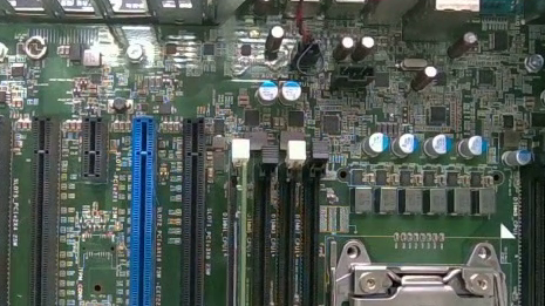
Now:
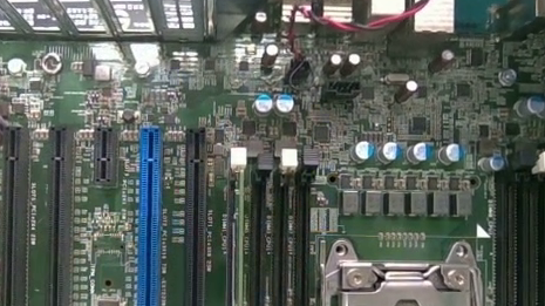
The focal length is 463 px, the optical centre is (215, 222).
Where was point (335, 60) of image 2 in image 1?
[347, 43]
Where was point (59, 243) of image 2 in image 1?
[43, 244]
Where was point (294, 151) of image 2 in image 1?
[302, 143]
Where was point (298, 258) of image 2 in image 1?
[305, 261]
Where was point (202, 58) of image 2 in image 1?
[200, 41]
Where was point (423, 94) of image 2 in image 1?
[442, 81]
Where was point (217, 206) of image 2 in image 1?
[217, 204]
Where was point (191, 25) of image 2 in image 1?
[189, 4]
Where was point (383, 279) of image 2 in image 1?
[399, 284]
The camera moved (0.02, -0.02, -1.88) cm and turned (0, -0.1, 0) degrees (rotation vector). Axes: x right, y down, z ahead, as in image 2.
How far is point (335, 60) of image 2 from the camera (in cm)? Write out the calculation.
Match in image 1: (347, 43)
Lens distortion: small
Without the rotation = (347, 43) rotated by (0, 0.1, 0) degrees = (348, 43)
Shift in y = 43 - 60 = -17 px
Pixels from centre = 43 - 222 = -179 px
Depth = (focal length * move down - pixels from centre * move ahead) / shift = (463 * (-0.02) - (-179) * (-1.88)) / (-17) = (-9.26 - 336.52) / (-17) = -345.78 / (-17) = 20.3 cm
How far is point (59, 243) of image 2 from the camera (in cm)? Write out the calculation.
Match in image 1: (43, 244)
Lens distortion: small
Without the rotation = (43, 244) rotated by (0, 0.1, 0) degrees = (44, 244)
Shift in x = 44 - 59 = -15 px
Pixels from centre = 44 - 215 = -171 px
Depth = (focal length * move right - pixels from centre * move ahead) / shift = (463 * 0.02 - (-171) * (-1.88)) / (-15) = (9.26 - 321.48) / (-15) = -312.22 / (-15) = 20.8 cm
